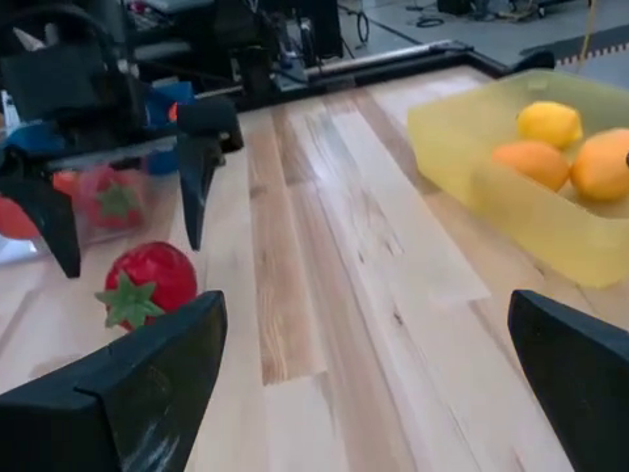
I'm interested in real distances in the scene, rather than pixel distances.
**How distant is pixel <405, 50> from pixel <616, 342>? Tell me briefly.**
~33.0 in

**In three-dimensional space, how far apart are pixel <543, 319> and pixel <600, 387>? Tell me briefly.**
0.7 in or so.

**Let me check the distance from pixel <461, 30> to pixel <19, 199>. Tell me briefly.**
179.1 in or so.

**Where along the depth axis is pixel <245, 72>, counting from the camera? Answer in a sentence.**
Pixel <245, 72> sits about 28.0 in away.

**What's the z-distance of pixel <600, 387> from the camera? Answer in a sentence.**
Pixel <600, 387> sits about 2.9 in away.

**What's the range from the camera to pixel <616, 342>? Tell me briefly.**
Roughly 2.9 in.

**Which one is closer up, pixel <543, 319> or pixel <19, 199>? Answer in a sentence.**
Pixel <543, 319> is closest.

